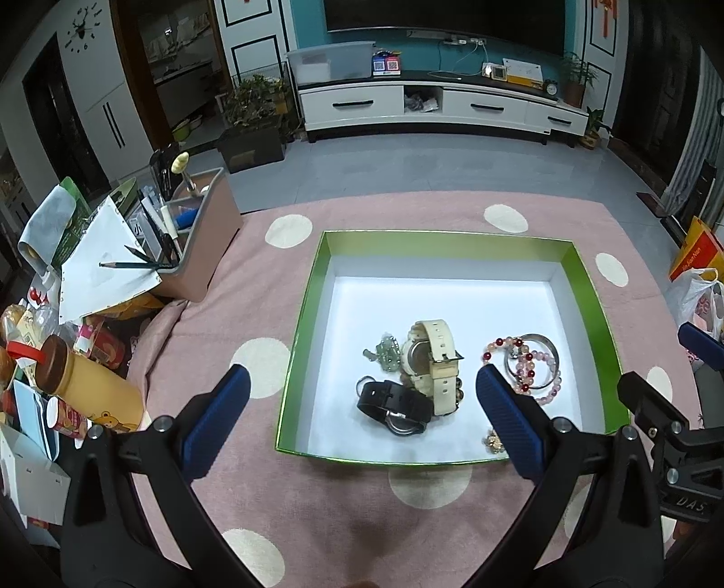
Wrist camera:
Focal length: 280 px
> Estimate the distance that separates the green pendant at (385, 353) and the black watch at (394, 405). Tell me briefly.
Approximately 8.4 centimetres.
> Work out how far the pink organizer at (204, 235) is from the cream watch at (435, 358). Tell me briefly.
About 31.2 centimetres, straight-line.
> Judging from the image, how far is the green-rimmed white box at (311, 291) from pixel (164, 194)? Answer in a sentence.
My estimate is 29.9 centimetres.
> What's the camera's distance to the green pendant at (385, 353)? Answer in a sentence.
The depth is 25.7 centimetres.
> Who's farther from the camera here, the cream watch at (435, 358) or the green-rimmed white box at (311, 291)? Answer in a sentence.
The green-rimmed white box, it's more distant.
> distance from camera to the pink organizer at (204, 235)? Tell me briefly.
About 31.9 centimetres from the camera.
> The black watch at (394, 405): more than 10 centimetres from the lens or not?
Yes
> Calculate the distance from pixel (318, 393) to pixel (202, 196). Answer in a sentence.
That's roughly 29.2 centimetres.
